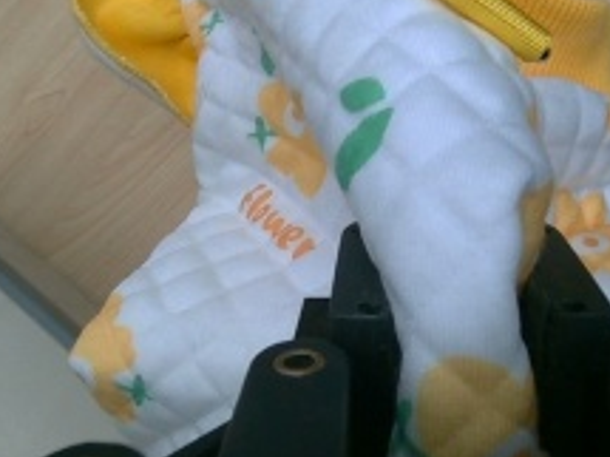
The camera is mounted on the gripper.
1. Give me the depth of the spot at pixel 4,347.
About 33.2 centimeters.
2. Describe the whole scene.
A black gripper is closing around a fold of white quilted fabric printed with orange and green designs, including the word "flower". Bright yellow fabric lies near the top of the view. A light wood-look surface shows on the left, with a pale grey area in the lower left corner.
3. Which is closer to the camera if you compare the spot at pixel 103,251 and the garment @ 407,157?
The garment @ 407,157.
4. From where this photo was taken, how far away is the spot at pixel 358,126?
About 8.3 centimeters.
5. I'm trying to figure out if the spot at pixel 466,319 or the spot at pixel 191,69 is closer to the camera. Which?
The spot at pixel 466,319.
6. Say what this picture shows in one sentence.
A close-up of a black robotic gripper holding a bunched-up piece of white quilted cloth with orange and green prints, with yellow fabric behind it.
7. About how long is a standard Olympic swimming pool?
50 metres
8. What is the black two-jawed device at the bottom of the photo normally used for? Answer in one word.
Gripping
